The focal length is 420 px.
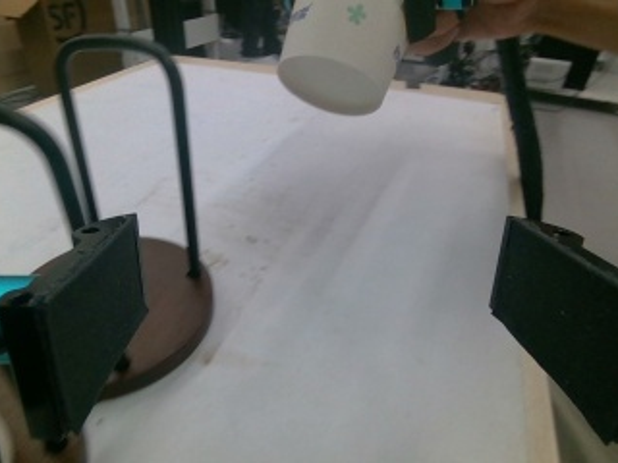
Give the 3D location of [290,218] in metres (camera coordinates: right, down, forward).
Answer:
(-0.014, -0.009, 0.302)

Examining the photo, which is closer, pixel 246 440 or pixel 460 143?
pixel 246 440

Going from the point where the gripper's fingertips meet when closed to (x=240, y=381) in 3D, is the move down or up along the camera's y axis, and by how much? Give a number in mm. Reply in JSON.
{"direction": "down", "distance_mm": 61}

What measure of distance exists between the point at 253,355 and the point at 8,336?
0.150m

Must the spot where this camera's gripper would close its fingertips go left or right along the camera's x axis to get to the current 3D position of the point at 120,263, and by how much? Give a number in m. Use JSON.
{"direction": "left", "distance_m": 0.042}

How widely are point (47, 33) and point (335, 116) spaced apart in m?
2.152

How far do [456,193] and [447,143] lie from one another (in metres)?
0.111

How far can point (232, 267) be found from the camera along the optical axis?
254 mm

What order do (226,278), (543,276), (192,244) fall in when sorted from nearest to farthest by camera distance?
1. (543,276)
2. (192,244)
3. (226,278)

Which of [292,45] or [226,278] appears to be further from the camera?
[226,278]

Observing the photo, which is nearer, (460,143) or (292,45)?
(292,45)

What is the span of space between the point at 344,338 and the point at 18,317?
17.3cm

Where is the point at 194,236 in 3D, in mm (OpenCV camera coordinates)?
(-60, 2, 214)

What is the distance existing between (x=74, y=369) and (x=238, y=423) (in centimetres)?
12.1

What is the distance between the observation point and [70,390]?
0.215 ft

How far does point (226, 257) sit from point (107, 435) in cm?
12.2

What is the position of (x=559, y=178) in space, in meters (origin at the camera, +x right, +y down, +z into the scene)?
(1.042, -0.223, 1.818)

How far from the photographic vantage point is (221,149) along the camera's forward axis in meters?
0.392

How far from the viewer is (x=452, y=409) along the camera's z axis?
18.7cm

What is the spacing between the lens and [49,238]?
266 millimetres

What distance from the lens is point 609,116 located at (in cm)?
250.8

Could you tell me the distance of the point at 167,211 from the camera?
11.81 inches

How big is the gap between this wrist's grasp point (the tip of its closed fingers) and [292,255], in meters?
0.154

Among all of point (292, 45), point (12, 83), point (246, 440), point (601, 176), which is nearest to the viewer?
point (246, 440)

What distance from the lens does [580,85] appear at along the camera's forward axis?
100.33 inches

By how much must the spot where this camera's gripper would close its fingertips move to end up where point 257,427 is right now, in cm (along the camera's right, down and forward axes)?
(-2.3, 7.4, 5.9)

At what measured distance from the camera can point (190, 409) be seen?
176mm
